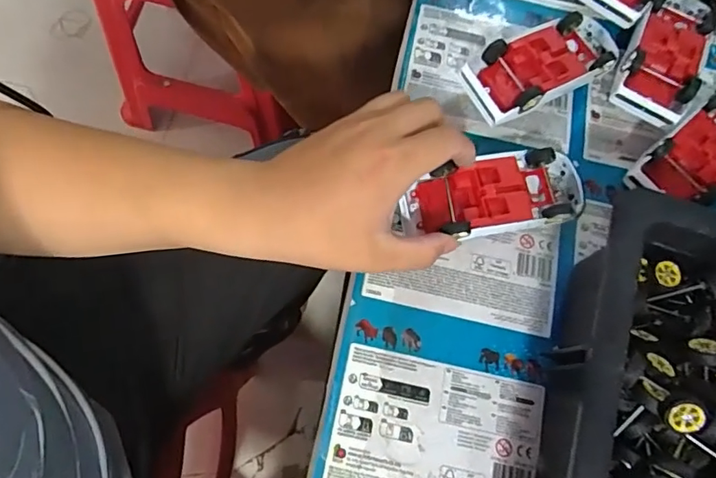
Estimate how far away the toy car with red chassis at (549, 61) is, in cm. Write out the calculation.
Endpoints: (470, 97), (607, 30)
Real size ≈ 11.8 cm
Apparent size = √((607 − 470)² + (97 − 30)²) = 153 px
Focal length ≈ 510 px
Distance from the camera = focal length × real size / apparent size = 510 × 11.8 / 153 = 39.3 cm
